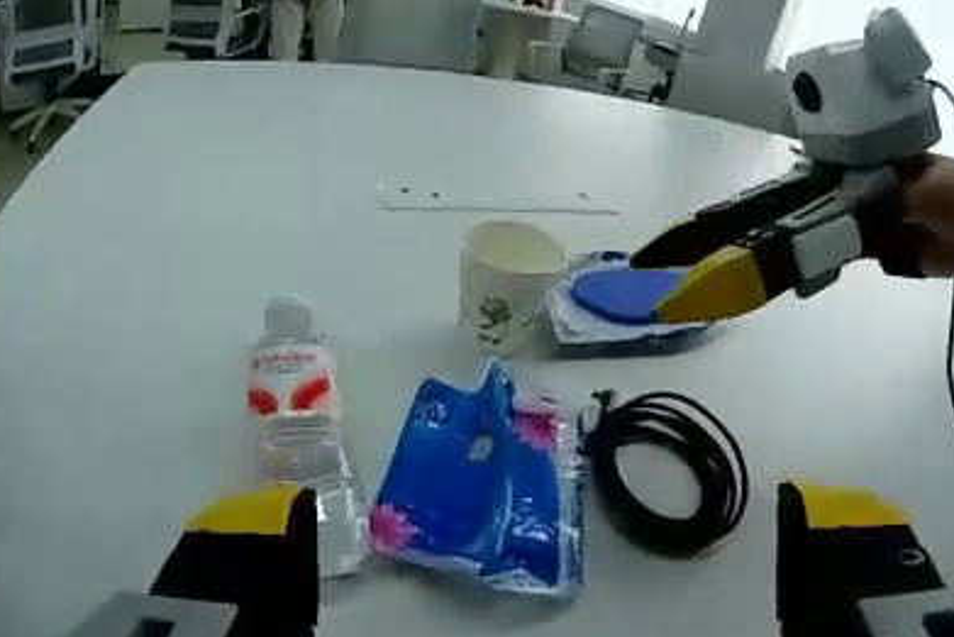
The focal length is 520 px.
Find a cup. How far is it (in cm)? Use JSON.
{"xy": [501, 313], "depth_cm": 34.1}
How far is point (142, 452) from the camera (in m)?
0.21
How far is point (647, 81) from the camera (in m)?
3.23
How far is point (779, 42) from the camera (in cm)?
256.3
